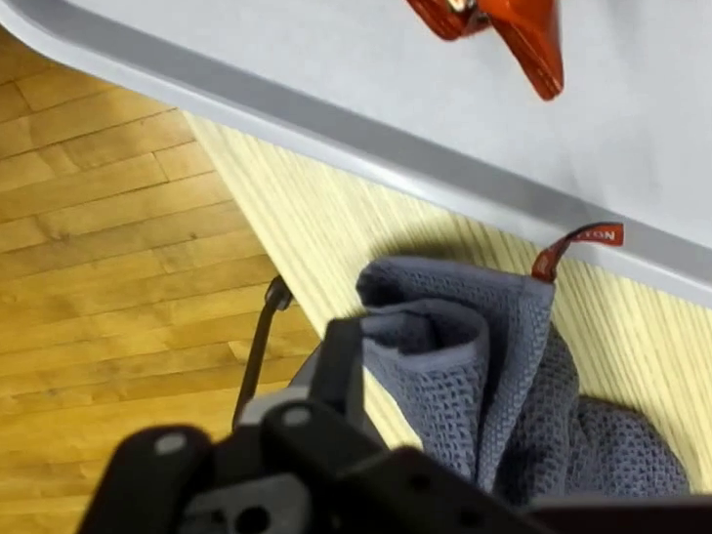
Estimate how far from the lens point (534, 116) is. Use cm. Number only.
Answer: 28.6
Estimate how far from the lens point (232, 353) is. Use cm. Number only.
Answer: 148.5
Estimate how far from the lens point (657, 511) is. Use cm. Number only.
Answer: 8.9
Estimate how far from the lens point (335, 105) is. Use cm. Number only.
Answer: 30.7
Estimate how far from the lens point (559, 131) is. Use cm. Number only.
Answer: 28.6
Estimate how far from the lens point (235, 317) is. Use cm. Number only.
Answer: 142.5
